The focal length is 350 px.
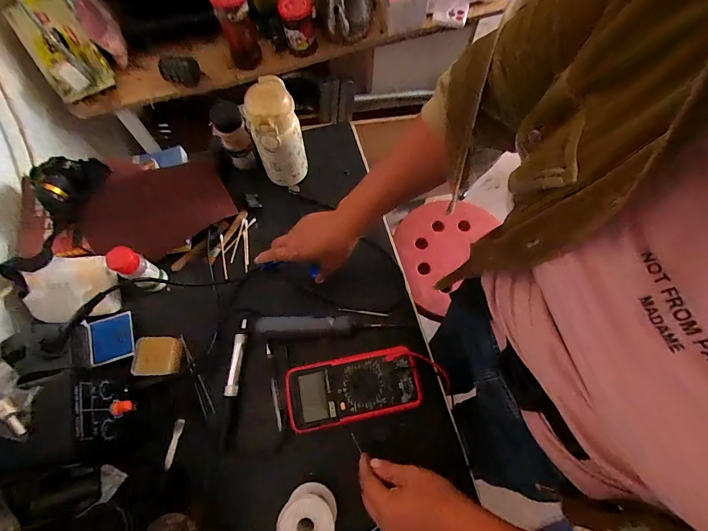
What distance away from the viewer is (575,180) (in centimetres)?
19.8

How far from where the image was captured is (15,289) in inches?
19.79

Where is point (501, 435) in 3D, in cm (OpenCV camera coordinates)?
(24.0, 27.7, 56.4)

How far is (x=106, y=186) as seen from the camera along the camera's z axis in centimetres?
54.8

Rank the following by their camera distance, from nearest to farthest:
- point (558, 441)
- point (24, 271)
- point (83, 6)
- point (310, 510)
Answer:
point (558, 441)
point (310, 510)
point (24, 271)
point (83, 6)

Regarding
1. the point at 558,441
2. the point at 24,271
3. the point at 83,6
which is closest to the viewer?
the point at 558,441

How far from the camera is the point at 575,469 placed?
1.010 ft

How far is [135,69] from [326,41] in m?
0.387

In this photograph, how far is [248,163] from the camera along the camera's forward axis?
62.1 centimetres

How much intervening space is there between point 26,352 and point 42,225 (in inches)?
7.89

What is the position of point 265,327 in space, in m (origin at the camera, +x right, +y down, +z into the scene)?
(-0.132, 0.092, 0.517)

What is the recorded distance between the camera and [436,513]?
1.047 feet

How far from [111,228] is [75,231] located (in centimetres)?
4.7

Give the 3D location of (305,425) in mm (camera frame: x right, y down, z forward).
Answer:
(-66, 216, 468)

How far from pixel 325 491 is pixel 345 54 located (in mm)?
824

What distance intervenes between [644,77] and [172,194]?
60.4cm

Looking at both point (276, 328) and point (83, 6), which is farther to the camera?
point (83, 6)

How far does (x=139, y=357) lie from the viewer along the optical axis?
494 mm

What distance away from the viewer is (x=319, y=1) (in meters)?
0.650

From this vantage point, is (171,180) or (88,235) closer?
(88,235)

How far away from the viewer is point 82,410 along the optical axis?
0.398 metres

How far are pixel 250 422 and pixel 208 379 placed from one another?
90 mm

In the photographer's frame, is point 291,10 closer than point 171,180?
No
